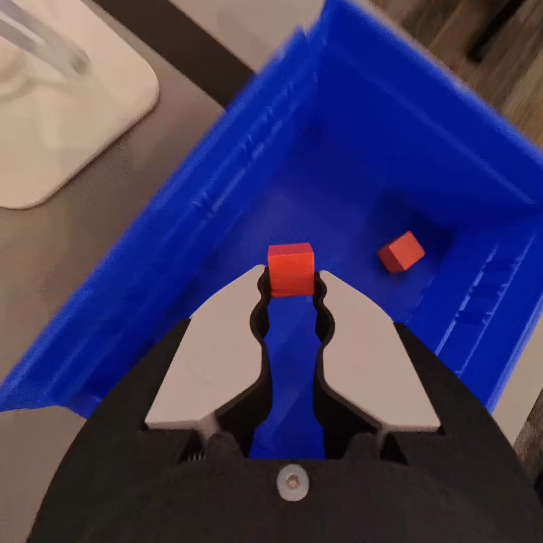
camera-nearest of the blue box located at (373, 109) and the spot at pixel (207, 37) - The blue box located at (373, 109)
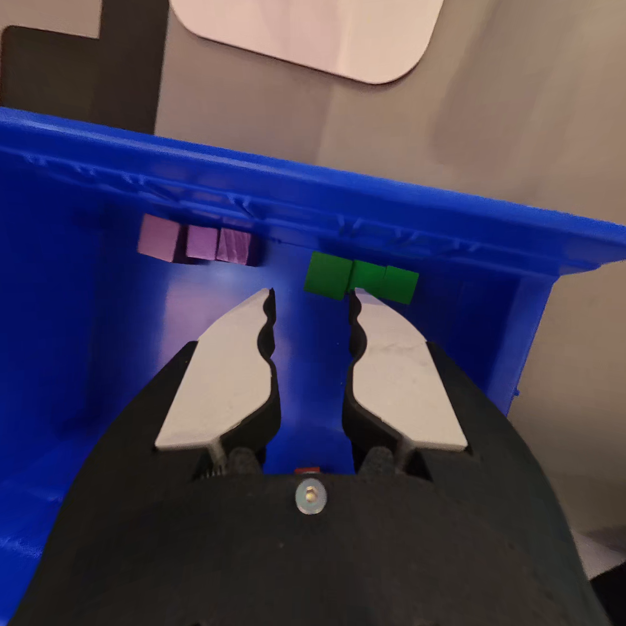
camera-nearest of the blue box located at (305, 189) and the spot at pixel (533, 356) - The blue box located at (305, 189)
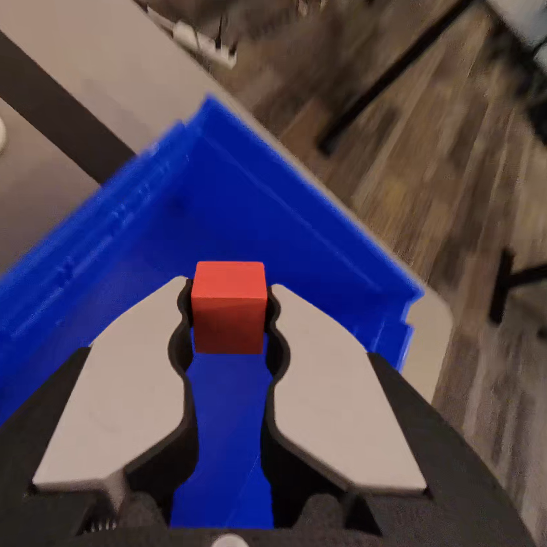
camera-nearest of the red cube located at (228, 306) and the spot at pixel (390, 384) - The spot at pixel (390, 384)
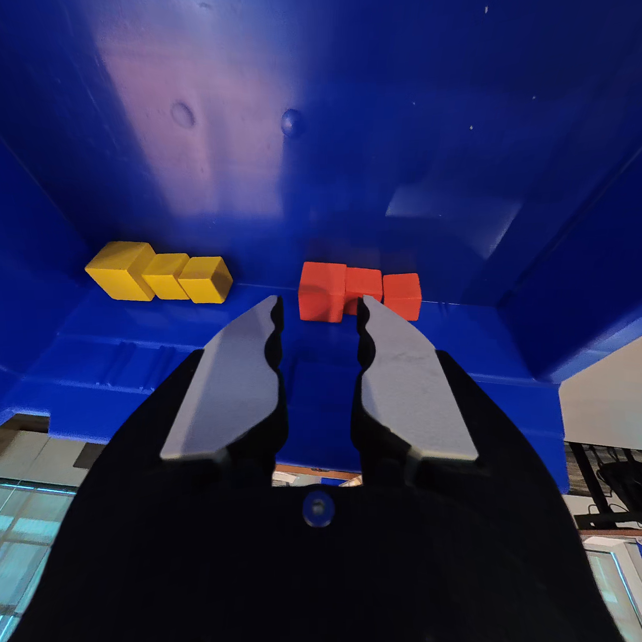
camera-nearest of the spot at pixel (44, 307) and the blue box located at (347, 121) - The blue box located at (347, 121)
